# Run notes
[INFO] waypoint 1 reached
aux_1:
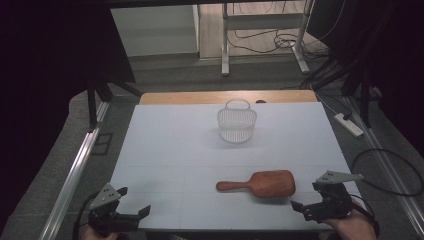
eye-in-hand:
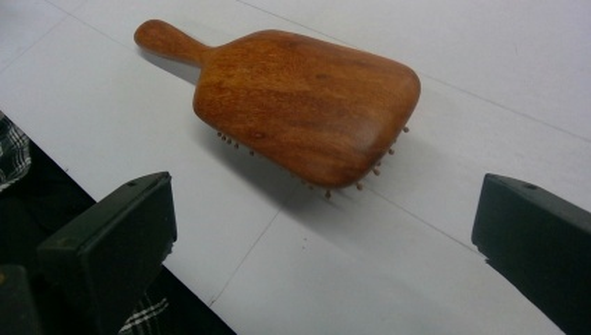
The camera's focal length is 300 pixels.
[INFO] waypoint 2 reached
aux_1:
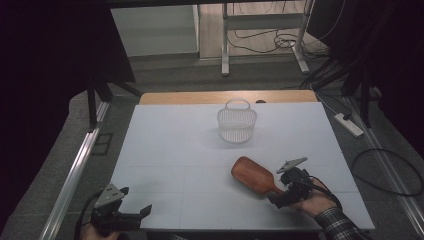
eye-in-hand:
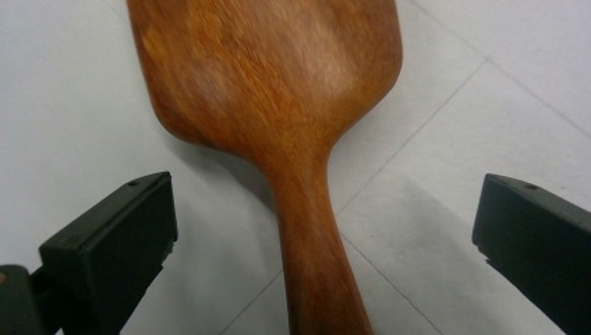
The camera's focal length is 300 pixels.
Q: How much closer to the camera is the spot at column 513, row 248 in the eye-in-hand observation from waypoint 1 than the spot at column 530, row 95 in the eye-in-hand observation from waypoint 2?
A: 3.8 cm.
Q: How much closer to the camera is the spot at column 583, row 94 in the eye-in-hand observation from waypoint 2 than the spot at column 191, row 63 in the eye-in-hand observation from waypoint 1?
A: 10.3 cm.
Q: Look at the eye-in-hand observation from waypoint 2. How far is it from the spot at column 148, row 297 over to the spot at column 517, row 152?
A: 15.2 cm.
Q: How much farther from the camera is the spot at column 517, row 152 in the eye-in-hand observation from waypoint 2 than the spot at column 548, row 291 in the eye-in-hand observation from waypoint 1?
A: 4.4 cm.
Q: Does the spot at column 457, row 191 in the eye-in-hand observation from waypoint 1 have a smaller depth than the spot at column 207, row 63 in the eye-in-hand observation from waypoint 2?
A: No.
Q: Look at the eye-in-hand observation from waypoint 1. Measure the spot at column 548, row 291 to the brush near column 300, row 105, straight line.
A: 11.7 cm.
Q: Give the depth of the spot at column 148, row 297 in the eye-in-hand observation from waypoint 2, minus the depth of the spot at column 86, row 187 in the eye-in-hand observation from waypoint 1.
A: -9.9 cm.
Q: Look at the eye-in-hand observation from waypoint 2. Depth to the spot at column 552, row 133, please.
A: 11.6 cm.
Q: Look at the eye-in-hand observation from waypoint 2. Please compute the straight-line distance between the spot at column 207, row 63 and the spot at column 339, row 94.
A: 3.3 cm.
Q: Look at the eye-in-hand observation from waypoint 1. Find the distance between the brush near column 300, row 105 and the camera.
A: 15.4 cm.
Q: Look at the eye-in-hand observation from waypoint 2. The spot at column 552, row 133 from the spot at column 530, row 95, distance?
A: 1.7 cm.
